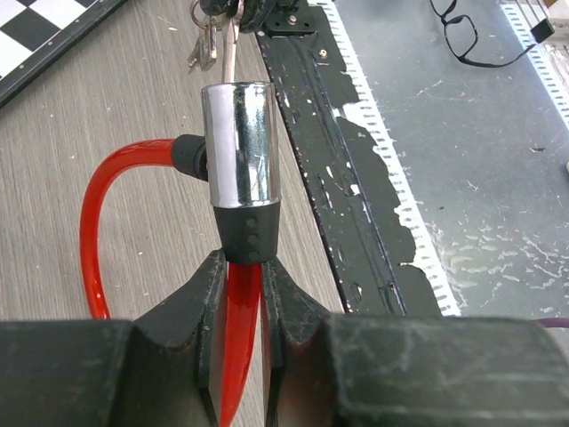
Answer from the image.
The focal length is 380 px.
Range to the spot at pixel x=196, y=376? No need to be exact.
6 centimetres, roughly.

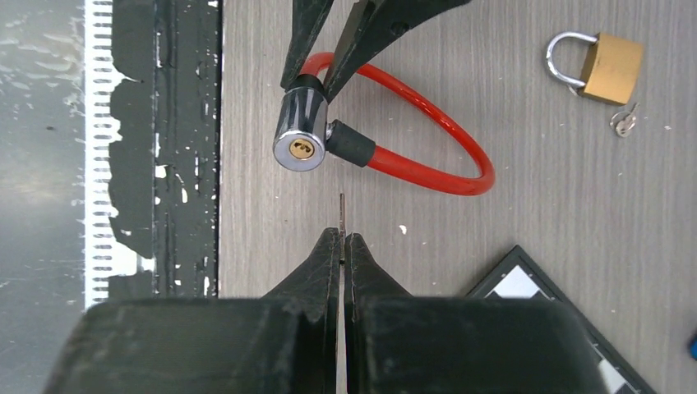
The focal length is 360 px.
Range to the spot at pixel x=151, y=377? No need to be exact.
3 centimetres, roughly.

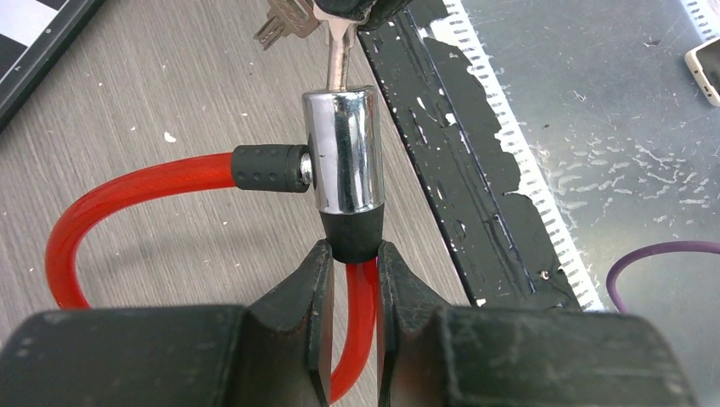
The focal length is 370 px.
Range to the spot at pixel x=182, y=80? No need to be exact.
31 centimetres, roughly.

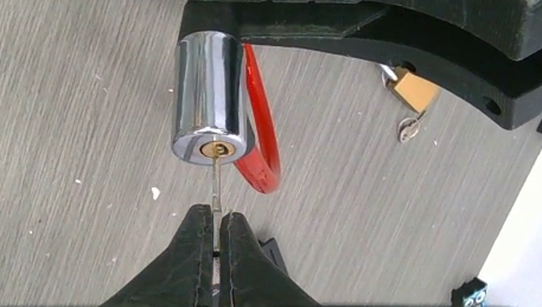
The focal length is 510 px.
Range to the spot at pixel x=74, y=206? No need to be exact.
37 centimetres, roughly.

